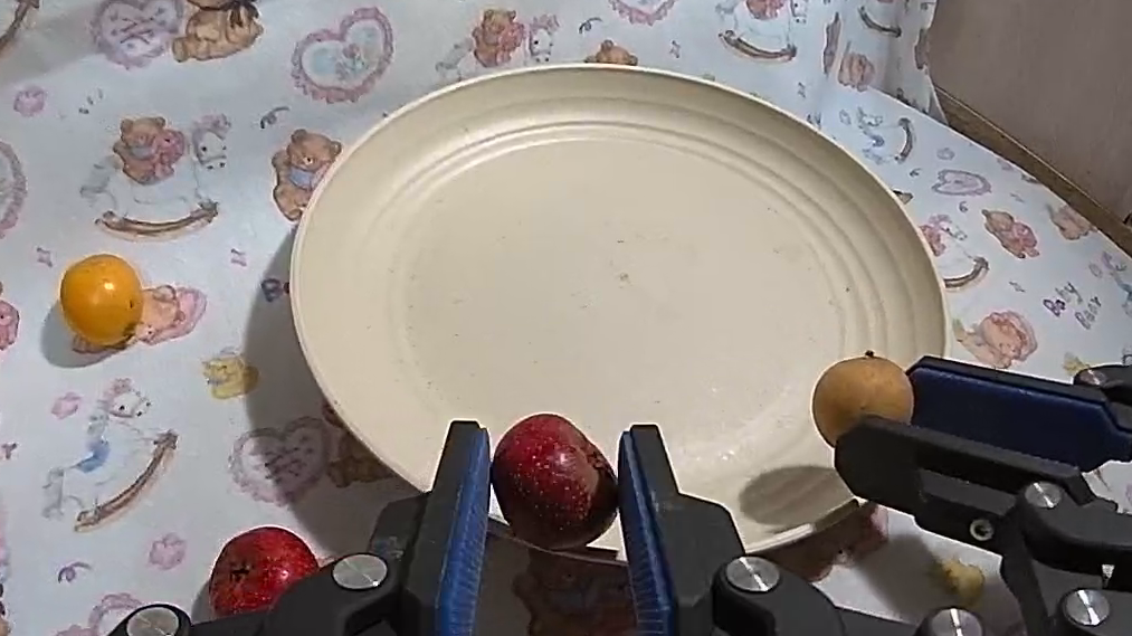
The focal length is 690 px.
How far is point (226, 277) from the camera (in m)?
0.211
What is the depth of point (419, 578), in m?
0.078
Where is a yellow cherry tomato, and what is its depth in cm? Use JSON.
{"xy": [98, 293], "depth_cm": 17.5}
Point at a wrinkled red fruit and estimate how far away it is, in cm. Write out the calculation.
Pixel: (551, 480)
Opposite edges: (510, 525), (592, 444)
Size in pixels = sqrt((592 - 510)^2 + (525 - 444)^2) = 115 px
Real size ≈ 2.1 cm
Depth = focal length * real size / size in pixels = 690 * 2.1 / 115 = 12.6 cm
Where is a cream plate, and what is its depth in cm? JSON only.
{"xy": [607, 248], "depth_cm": 22.1}
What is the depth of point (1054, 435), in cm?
11.5
